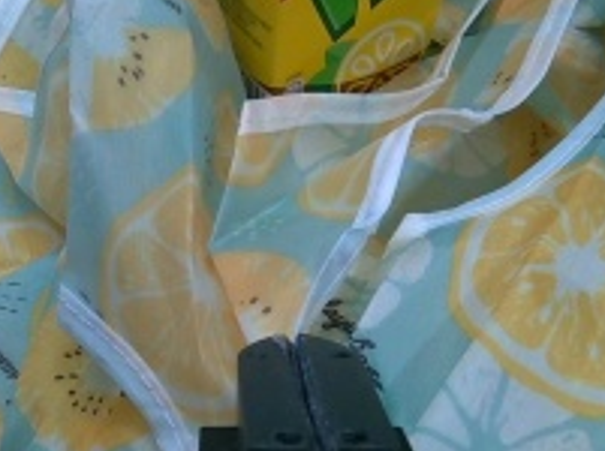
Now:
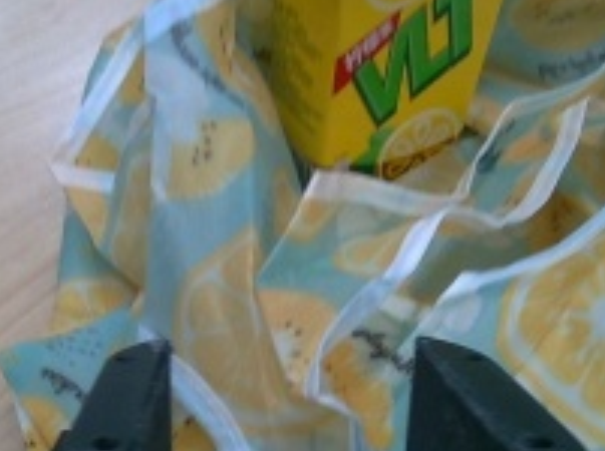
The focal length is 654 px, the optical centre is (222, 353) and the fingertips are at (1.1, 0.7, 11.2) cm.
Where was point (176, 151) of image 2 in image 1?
[98, 68]
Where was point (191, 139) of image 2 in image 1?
[117, 54]
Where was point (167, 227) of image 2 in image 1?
[89, 164]
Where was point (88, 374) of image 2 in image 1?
[10, 335]
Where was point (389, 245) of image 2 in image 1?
[359, 171]
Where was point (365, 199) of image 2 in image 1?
[318, 118]
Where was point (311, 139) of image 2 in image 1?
[260, 56]
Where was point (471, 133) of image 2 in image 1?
[438, 48]
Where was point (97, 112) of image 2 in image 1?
[14, 15]
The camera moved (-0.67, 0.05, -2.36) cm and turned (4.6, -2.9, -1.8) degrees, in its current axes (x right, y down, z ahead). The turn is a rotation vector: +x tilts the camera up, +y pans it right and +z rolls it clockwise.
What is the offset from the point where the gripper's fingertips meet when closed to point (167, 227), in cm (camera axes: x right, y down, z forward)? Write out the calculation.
Match in image 1: (89, 164)
Lens distortion: small
With the camera's turn undone = (89, 164) rotated by (-4.6, 2.9, 1.8) degrees = (130, 218)
Shift in x = 130 - 167 = -37 px
Pixels from centre = 130 - 222 = -92 px
Depth = (focal length * move right - pixels from centre * move ahead) / shift = (654 * (-0.67) - (-92) * (-2.36)) / (-37) = (-438.18 - 217.12) / (-37) = -655.3 / (-37) = 17.7 cm
Right of the camera = (x - centre x) * depth / focal length = (167 - 222) * 17.7 / 654 = -1.5 cm
Down from the camera = (y - centre y) * depth / focal length = (227 - 353) * 17.7 / 654 = -3.4 cm
Offset = (right, down, depth) - fingertips = (-1.5, -3.4, 17.7) - (1.1, 0.7, 11.2) = (-2.6, -4.1, 6.5) cm
If I closed now, would that point be between the fingertips? no
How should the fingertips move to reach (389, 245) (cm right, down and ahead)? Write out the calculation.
Match in image 1: (359, 171)
Lens distortion: small
With the camera's turn undone = (359, 171) rotated by (-4.6, 2.9, 1.8) degrees = (396, 229)
Shift in y = 229 - 245 = -16 px
Pixels from centre = 229 - 353 = -124 px
Depth = (focal length * move down - pixels from centre * move ahead) / shift = (654 * 0.05 - (-124) * (-2.36)) / (-16) = (32.7 - 292.64) / (-16) = -259.94 / (-16) = 16.2 cm
Right of the camera = (x - centre x) * depth / focal length = (389 - 222) * 16.2 / 654 = 4.1 cm
Down from the camera = (y - centre y) * depth / focal length = (245 - 353) * 16.2 / 654 = -2.7 cm
Offset = (right, down, depth) - fingertips = (4.1, -2.7, 16.2) - (1.1, 0.7, 11.2) = (3.0, -3.4, 5.0) cm
If I closed now, would that point be between the fingertips? no
